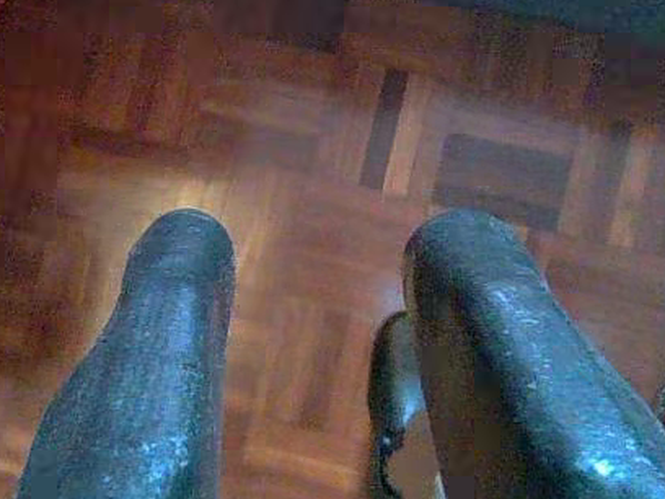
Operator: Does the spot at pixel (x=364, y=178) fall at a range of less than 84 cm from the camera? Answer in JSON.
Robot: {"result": true}
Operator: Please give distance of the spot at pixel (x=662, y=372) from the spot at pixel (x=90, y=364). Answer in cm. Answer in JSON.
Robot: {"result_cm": 70.5}
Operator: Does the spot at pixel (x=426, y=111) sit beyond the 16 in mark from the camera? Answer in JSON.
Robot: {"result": true}
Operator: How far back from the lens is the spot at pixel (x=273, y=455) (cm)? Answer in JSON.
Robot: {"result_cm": 66.6}
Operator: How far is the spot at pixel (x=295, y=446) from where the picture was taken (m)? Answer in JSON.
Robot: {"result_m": 0.666}
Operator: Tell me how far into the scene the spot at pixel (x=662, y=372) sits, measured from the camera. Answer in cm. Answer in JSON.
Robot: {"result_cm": 67.3}
